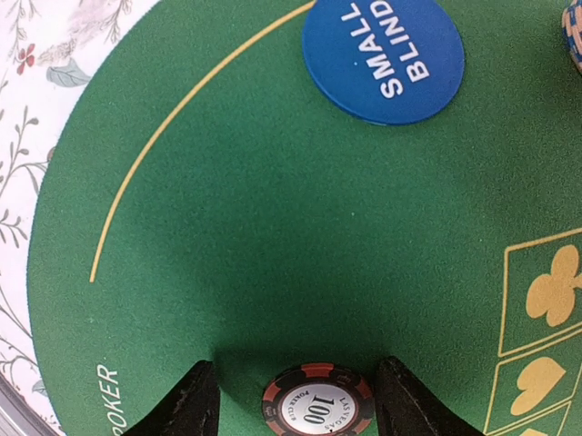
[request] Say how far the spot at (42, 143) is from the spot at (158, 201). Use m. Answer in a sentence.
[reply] Going straight from the spot at (42, 143) to the spot at (158, 201) covers 0.063 m.
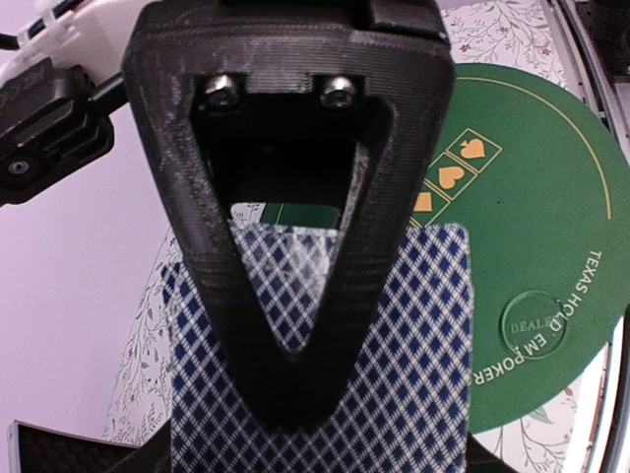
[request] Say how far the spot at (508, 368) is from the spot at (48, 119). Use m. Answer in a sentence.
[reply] Going straight from the spot at (508, 368) to the spot at (48, 119) covers 0.327 m.
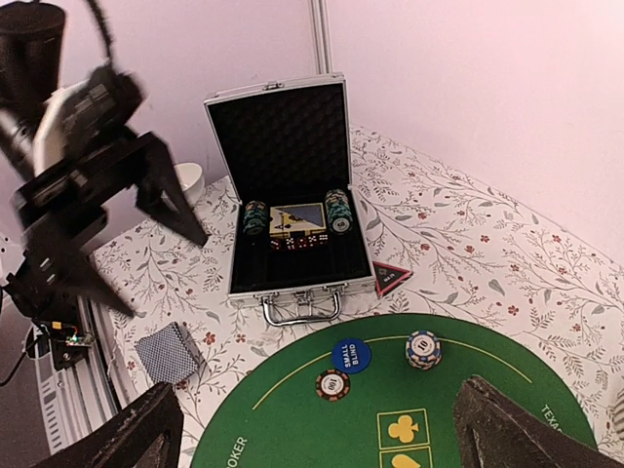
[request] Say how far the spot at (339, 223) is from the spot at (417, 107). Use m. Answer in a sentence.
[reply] Going straight from the spot at (339, 223) to the spot at (417, 107) covers 0.331 m.
